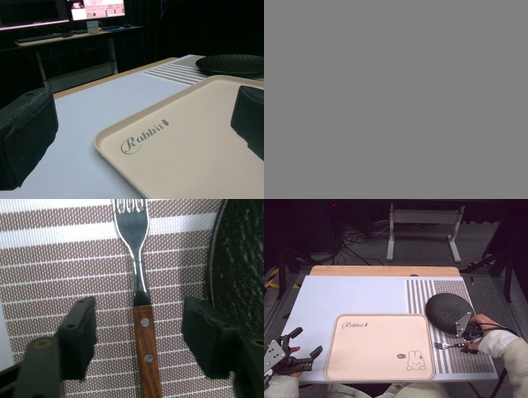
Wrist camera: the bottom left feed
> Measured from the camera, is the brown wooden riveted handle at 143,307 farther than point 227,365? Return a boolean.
true
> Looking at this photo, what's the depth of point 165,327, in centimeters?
14.3 cm
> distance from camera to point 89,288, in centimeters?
13.1 cm
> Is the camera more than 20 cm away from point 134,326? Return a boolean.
false
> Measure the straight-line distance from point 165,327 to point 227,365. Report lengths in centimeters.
7.5 cm
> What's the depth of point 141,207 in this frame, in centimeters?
12.3 cm
